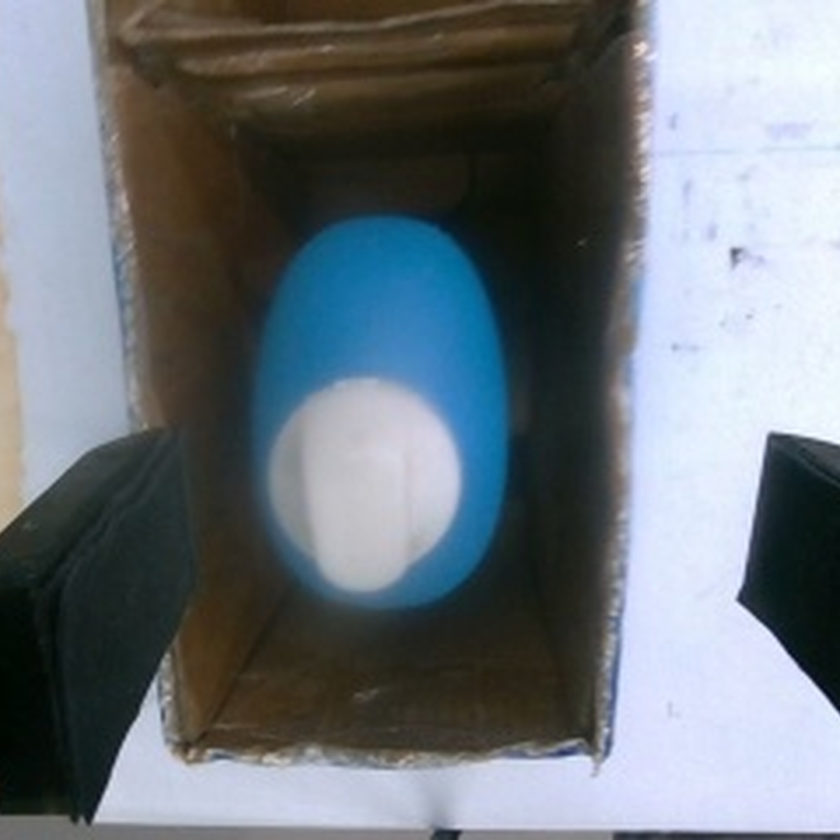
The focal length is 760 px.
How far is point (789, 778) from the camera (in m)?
0.34
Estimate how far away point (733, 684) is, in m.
0.33
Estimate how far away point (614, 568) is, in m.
0.15
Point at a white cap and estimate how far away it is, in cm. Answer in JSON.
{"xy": [362, 460], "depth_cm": 12.1}
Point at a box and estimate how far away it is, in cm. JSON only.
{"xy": [313, 113], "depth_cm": 21.3}
